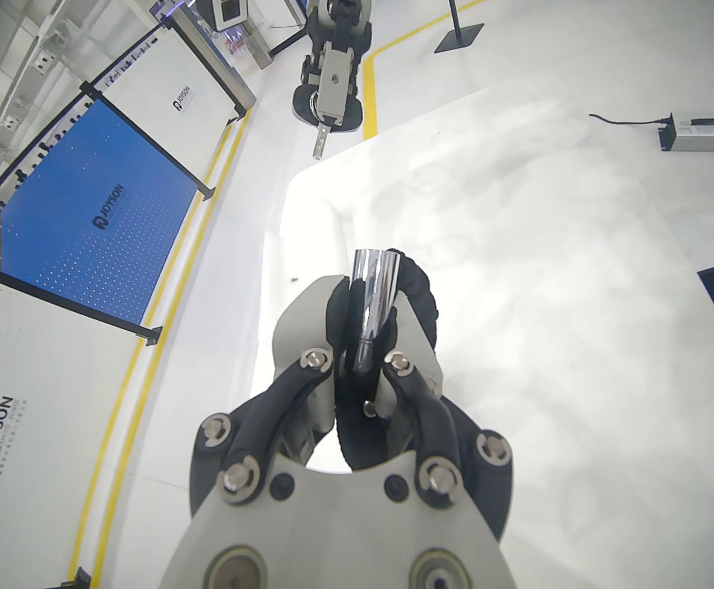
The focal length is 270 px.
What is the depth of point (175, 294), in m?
2.064
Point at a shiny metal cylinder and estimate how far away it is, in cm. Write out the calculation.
Position in the image: (372, 291)
Endpoints: (365, 373), (377, 250)
Span in pixels = sqrt((377 - 365)^2 + (373 - 250)^2) = 124 px
Physical span: about 5.0 cm
Distance = focal length * physical span / span in pixels = 270 * 5.0 / 124 = 10.9 cm
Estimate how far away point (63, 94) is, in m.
3.430
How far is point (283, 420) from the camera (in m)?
0.072
